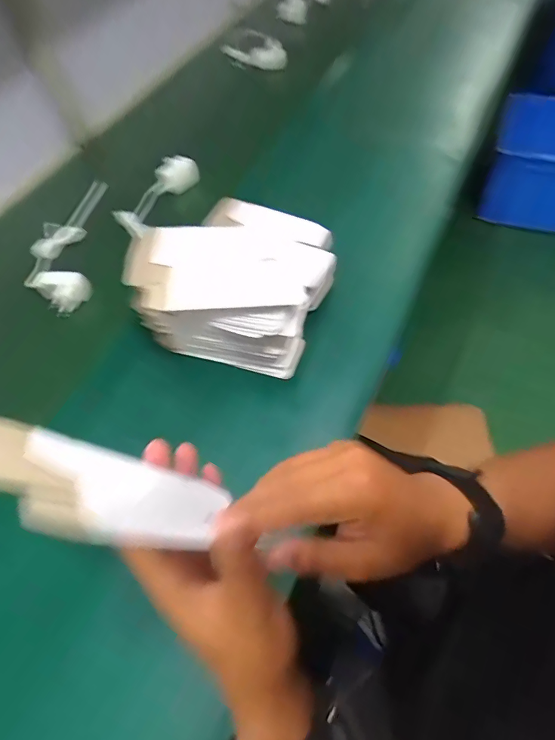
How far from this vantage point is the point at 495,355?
4.244 ft

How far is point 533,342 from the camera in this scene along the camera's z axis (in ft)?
4.059

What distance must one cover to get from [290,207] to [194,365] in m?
0.925

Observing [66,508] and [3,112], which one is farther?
[3,112]

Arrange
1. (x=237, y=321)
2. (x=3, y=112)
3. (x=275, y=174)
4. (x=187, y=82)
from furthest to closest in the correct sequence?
1. (x=275, y=174)
2. (x=187, y=82)
3. (x=3, y=112)
4. (x=237, y=321)

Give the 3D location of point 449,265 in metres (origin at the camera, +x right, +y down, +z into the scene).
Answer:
(0.449, -0.272, 1.149)

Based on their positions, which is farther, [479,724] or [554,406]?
[554,406]

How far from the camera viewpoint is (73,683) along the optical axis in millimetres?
513

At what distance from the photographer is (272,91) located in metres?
1.153

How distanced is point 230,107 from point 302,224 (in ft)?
2.430

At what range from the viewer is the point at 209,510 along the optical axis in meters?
0.304

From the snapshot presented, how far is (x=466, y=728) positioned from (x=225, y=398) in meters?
0.373

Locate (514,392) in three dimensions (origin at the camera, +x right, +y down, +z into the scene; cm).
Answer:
(71.9, 7.0, 133.7)

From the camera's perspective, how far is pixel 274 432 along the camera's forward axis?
52.5 centimetres

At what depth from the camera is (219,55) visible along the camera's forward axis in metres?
1.067

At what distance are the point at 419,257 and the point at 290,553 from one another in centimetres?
103.0

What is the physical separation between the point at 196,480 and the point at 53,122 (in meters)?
0.838

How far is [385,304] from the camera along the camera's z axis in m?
1.353

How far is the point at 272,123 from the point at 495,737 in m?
1.317

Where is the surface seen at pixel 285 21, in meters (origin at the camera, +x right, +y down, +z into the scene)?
(0.022, -0.960, 1.214)

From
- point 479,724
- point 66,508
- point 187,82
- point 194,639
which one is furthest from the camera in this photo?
point 187,82

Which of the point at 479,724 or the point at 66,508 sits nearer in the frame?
the point at 66,508

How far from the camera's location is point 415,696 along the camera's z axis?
11.64 inches
